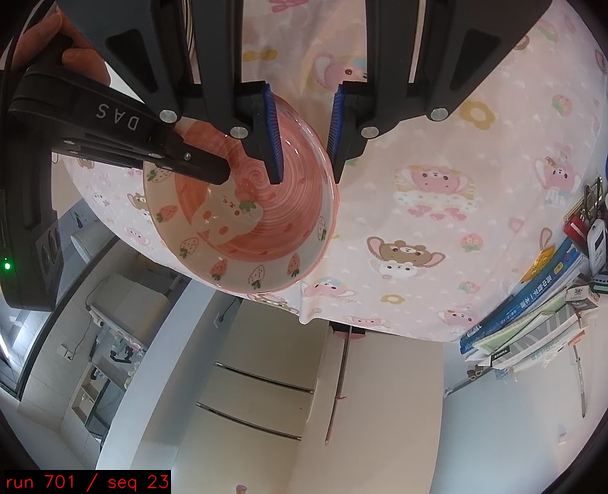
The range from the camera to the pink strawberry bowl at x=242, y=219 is 0.168 metres.
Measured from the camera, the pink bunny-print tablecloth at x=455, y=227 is 0.213 metres away.
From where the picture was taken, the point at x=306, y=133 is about 0.089 metres away.
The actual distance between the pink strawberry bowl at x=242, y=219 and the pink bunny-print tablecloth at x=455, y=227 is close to 0.213 metres.
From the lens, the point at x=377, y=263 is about 0.275 metres away.
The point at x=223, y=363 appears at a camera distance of 0.991 metres.
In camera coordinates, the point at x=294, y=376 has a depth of 0.958 metres.
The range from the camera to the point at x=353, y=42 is 0.130 metres.
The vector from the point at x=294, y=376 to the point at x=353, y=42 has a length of 1.154 metres.
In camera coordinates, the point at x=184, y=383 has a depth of 1.092 metres.
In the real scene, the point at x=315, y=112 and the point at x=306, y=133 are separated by 0.110 metres, point to point.
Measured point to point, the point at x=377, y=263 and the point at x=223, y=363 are 1.054 metres apart.
